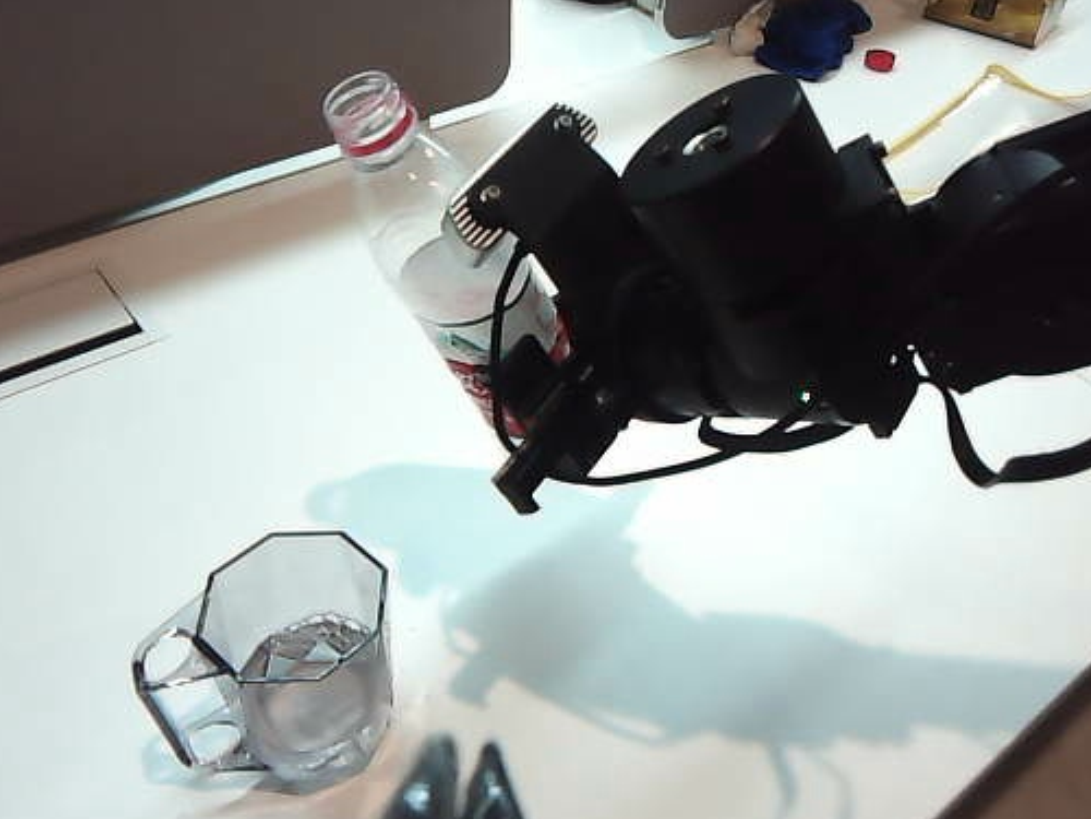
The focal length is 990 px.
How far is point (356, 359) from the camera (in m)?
0.698
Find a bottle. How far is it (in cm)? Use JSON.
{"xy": [409, 177], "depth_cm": 39.2}
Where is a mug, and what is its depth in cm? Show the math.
Pixel: (234, 697)
Edges: (257, 545), (266, 770)
Span in the image = sqrt((266 - 257)^2 + (770 - 545)^2) = 225 px
Physical span: about 10.3 cm
Depth = focal length * physical span / span in the image = 990 * 10.3 / 225 = 45.3 cm
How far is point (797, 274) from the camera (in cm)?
31.1
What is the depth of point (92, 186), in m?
0.752
